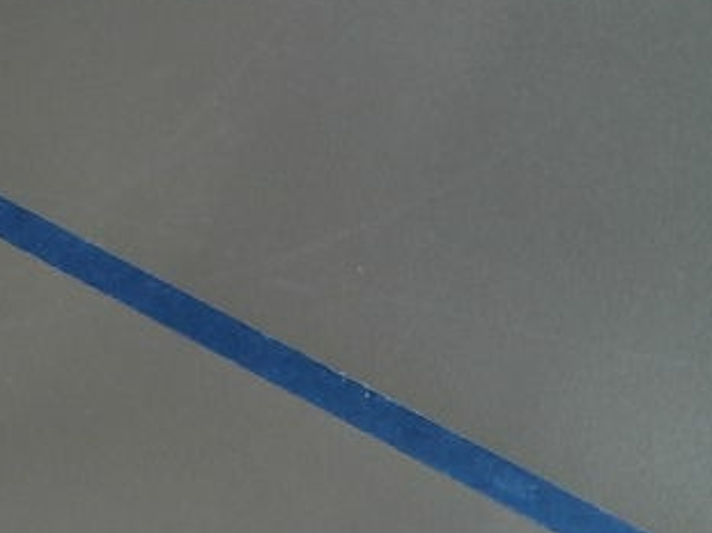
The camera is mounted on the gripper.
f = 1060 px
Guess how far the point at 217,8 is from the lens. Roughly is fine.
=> about 266 mm
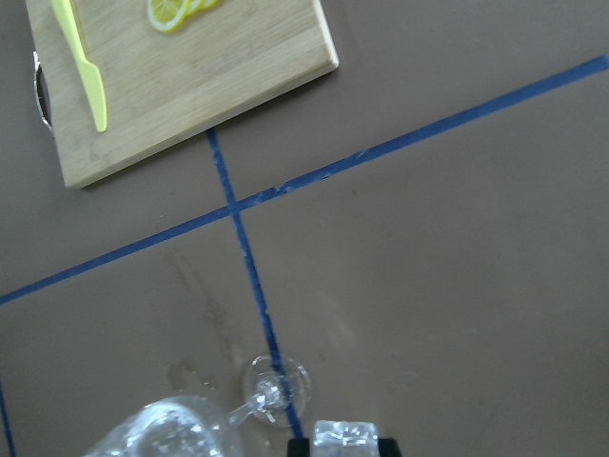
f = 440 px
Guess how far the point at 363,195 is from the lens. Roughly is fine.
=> about 376 mm
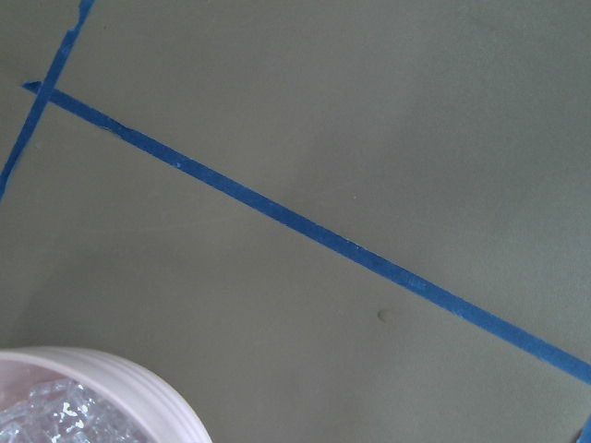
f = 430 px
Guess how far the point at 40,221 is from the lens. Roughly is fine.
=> about 294 mm
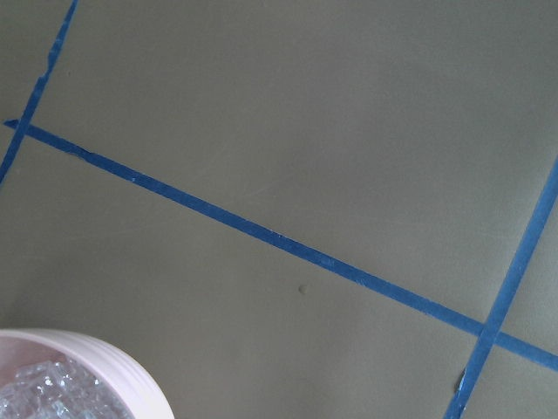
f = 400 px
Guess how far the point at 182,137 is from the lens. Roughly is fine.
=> about 321 mm
